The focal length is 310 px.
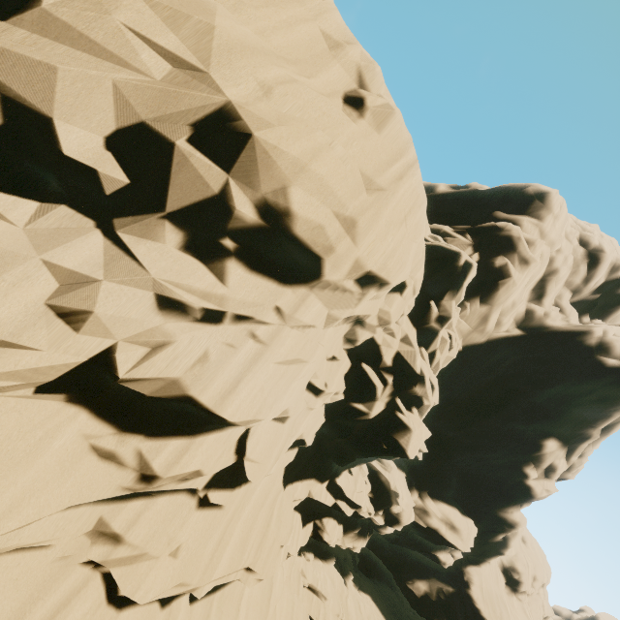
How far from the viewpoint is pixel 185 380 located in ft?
18.9

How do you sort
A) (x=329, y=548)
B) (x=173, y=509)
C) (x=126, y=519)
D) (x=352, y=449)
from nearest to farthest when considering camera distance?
(x=126, y=519)
(x=173, y=509)
(x=352, y=449)
(x=329, y=548)

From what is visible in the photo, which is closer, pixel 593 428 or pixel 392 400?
pixel 392 400

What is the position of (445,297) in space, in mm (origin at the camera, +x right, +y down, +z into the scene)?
(6852, -614, 15719)

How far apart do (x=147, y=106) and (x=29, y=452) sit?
5719 millimetres

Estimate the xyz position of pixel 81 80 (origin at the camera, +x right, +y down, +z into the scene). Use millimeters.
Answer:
(-3087, -3101, 4195)

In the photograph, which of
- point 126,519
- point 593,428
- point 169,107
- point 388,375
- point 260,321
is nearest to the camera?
point 169,107

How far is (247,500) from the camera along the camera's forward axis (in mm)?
10320

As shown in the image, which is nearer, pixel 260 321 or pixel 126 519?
pixel 260 321

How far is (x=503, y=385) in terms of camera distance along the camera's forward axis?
2533 centimetres

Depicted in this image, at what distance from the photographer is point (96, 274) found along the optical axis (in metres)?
4.81

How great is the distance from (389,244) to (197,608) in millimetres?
13151

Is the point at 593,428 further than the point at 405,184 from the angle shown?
Yes

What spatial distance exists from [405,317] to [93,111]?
13.3m

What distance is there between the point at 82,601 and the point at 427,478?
1040 inches

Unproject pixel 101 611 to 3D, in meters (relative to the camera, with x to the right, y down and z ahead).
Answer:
(-4.64, 6.71, 6.89)

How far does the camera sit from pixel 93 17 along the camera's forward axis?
413cm

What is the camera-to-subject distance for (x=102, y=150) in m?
4.53

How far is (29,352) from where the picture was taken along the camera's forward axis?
448 cm

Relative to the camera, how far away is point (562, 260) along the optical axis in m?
24.1

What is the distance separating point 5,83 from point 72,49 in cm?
95

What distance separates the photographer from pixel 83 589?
670 cm

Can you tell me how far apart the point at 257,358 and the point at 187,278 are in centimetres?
240
